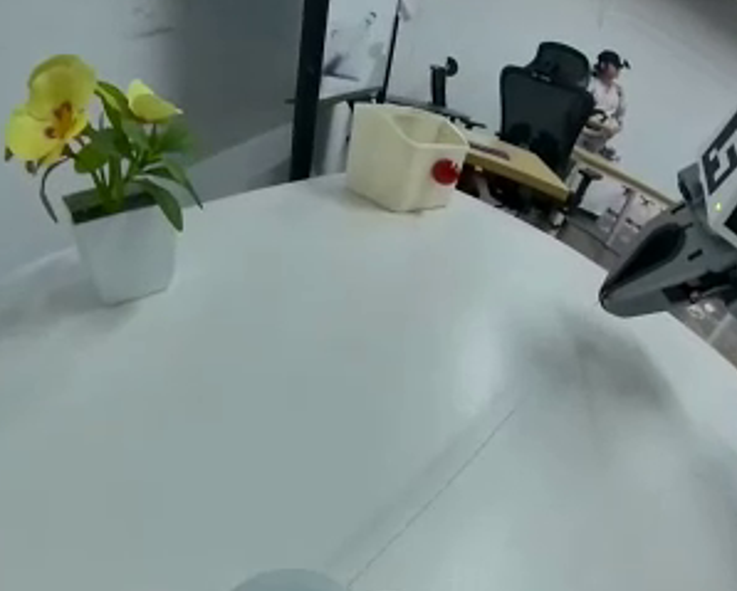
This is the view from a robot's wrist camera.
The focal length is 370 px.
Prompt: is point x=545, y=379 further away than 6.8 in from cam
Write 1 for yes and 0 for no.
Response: 1

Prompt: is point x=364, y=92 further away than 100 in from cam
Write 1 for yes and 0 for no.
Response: 0

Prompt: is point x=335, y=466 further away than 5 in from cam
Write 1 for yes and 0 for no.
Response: 1

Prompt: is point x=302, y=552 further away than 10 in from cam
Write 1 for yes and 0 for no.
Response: 0

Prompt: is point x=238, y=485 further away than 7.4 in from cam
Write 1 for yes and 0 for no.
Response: 0

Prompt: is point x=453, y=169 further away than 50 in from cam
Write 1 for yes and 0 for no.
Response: 0

